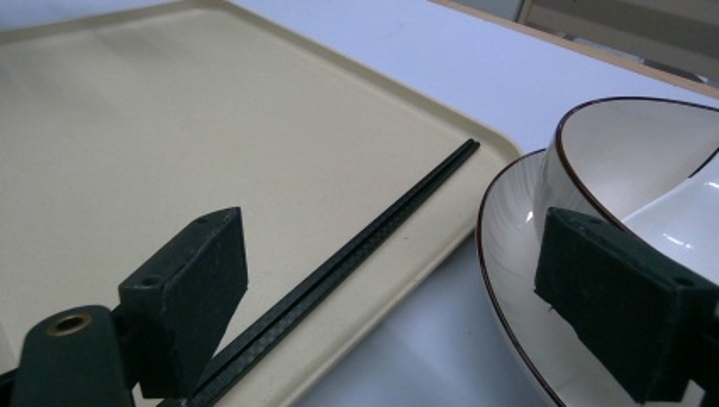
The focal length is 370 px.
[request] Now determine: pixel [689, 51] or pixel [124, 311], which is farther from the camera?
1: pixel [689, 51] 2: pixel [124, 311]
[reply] 1: pixel [689, 51]
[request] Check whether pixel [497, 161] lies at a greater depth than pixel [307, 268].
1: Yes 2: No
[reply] 1: Yes
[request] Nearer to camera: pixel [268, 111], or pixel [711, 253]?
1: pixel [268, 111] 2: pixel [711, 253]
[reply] 2: pixel [711, 253]
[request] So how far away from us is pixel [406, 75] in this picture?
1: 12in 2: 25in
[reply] 1: 12in
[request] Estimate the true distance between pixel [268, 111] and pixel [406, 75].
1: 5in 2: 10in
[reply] 1: 5in
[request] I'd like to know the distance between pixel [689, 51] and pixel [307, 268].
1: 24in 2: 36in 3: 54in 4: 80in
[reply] 3: 54in
